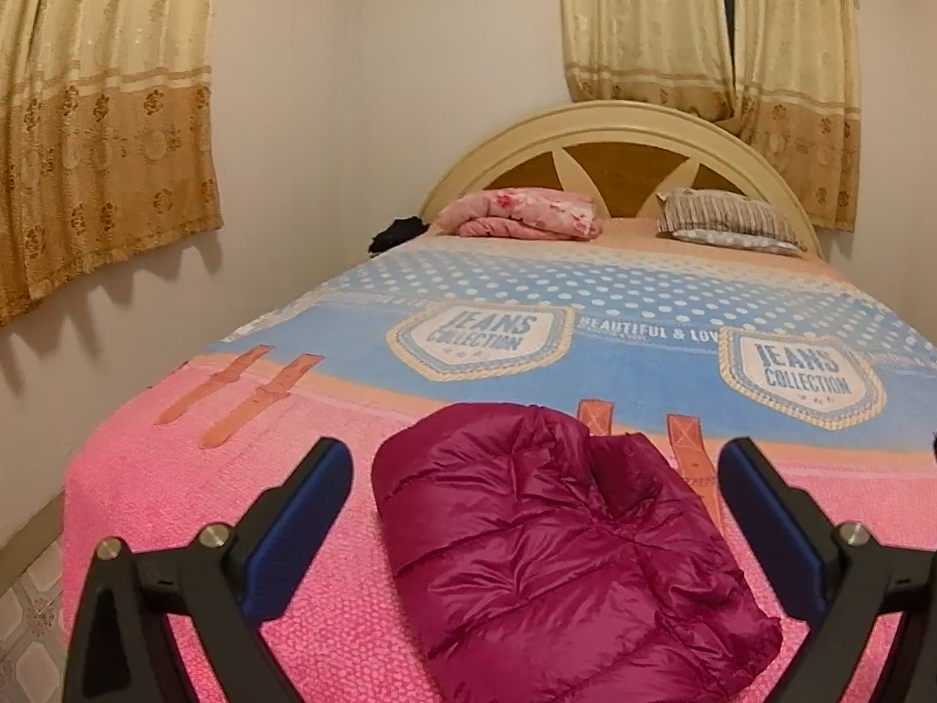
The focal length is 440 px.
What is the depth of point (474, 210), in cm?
151.5
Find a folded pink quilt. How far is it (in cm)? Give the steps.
Location: (523, 213)
Opposite edges: (439, 213), (598, 215)
Size in the image = √((598 − 439)² + (215 − 213)²) = 159 px
Physical size ≈ 57.2 cm
Depth = focal length × physical size ÷ size in the image = 440 × 57.2 ÷ 159 = 158.3 cm
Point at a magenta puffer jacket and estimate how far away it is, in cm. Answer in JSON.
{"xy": [566, 551], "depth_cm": 25.4}
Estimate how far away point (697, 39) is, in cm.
159.1
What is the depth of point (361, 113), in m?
2.043
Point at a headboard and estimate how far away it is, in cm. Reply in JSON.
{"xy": [616, 141], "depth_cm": 182.6}
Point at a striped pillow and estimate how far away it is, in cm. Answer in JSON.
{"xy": [731, 220], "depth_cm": 158.0}
